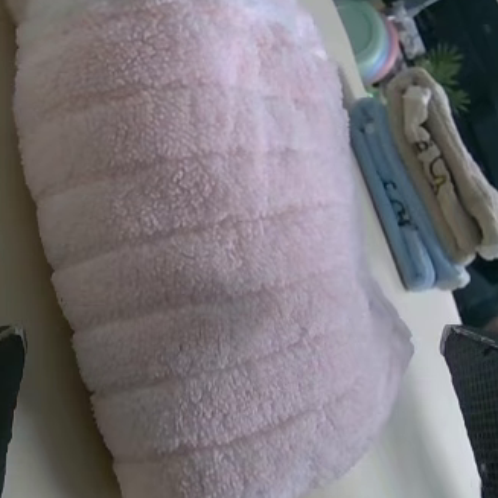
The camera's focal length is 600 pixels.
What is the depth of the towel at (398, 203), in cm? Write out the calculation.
Real size ≈ 15.7 cm
Opposite edges: (351, 111), (440, 286)
Size in pixels = √((440 - 351)² + (286 - 111)²) = 196 px
Distance = focal length × real size / size in pixels = 600 × 15.7 / 196 = 48.1 cm
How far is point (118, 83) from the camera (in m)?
0.090
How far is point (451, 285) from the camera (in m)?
0.475
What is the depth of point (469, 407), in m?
0.092
